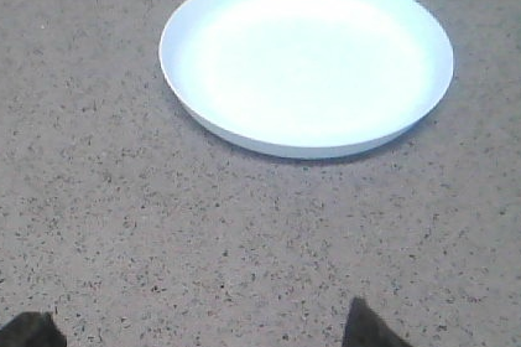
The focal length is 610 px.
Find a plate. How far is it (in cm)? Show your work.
Position in the image: (296, 61)
Edges: (161, 63), (453, 63)
Span in pixels = 453 - 161 = 292 px
True span ≈ 18.0 cm
Depth = focal length · true span / span in pixels = 610 · 18.0 / 292 = 37.6 cm
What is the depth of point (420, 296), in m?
0.293
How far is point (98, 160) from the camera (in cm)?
35.8
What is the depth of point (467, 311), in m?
0.287
